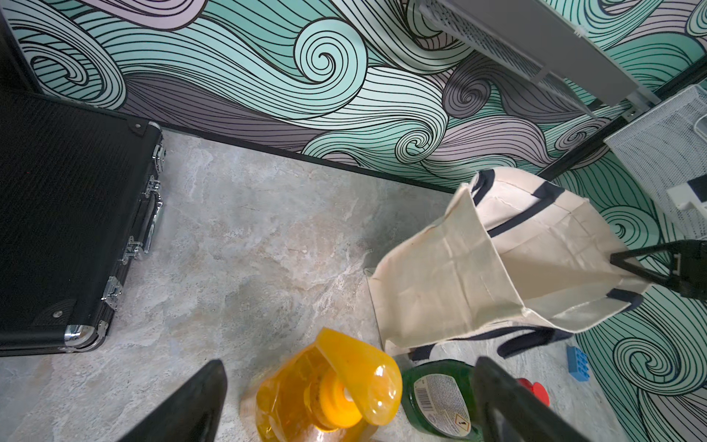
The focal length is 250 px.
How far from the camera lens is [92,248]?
273 millimetres

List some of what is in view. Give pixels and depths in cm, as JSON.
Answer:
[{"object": "pump bottle", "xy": [325, 390], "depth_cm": 15.3}, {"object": "black hard case", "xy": [64, 222], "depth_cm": 27.3}]

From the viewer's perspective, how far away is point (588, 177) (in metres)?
0.713

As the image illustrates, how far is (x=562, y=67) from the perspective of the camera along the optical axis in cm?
34.0

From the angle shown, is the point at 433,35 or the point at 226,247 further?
the point at 433,35

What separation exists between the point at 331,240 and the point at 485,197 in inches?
10.74

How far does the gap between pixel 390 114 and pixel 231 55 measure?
323 mm

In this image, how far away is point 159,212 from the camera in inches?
14.63

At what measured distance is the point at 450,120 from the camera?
593 millimetres

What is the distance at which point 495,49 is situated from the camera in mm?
314

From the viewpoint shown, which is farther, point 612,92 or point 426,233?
point 612,92

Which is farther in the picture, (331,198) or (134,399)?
(331,198)

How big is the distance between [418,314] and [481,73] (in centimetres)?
47.1

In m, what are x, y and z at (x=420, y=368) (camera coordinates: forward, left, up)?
(0.383, -0.111, -0.206)

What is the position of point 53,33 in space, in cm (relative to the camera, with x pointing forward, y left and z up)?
(34.9, 41.6, 25.5)

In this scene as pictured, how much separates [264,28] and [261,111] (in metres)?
0.137

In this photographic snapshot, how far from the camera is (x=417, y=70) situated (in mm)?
483

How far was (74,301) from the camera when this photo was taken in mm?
246
